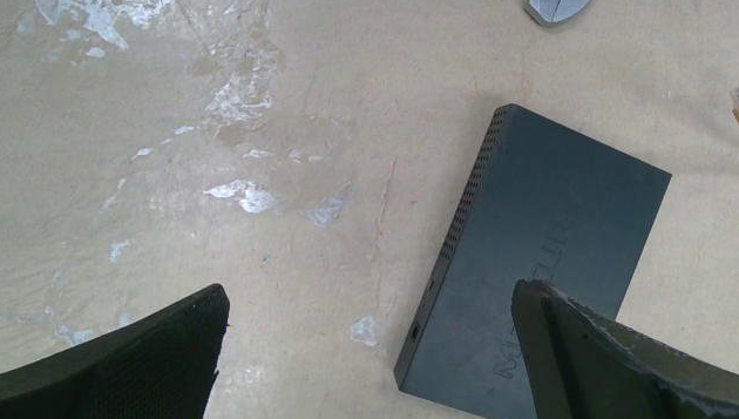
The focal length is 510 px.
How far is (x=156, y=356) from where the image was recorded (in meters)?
0.102

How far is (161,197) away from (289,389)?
12.2cm

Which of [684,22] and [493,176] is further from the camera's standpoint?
[684,22]

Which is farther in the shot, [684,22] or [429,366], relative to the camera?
[684,22]

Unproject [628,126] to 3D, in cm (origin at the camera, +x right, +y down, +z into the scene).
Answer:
(15.1, -4.9, 28.2)

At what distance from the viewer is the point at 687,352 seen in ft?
0.975

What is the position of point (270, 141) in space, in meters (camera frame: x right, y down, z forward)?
(-0.051, -0.035, 0.267)

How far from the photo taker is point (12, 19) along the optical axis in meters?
0.253

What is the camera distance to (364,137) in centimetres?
27.1

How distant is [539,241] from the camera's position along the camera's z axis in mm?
258

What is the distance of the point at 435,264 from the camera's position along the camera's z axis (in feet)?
0.915

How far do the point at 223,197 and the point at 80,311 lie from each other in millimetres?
92

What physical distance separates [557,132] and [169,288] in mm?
217

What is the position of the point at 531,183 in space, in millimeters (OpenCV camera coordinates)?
(84, -13, 255)

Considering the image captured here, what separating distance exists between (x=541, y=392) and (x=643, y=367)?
48mm

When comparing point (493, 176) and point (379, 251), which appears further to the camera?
point (379, 251)

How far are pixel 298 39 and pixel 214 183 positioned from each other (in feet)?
0.284

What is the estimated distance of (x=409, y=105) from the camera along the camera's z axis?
271 mm

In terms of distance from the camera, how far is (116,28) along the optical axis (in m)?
0.256

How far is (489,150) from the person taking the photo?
0.843ft

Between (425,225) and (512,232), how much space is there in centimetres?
4.8
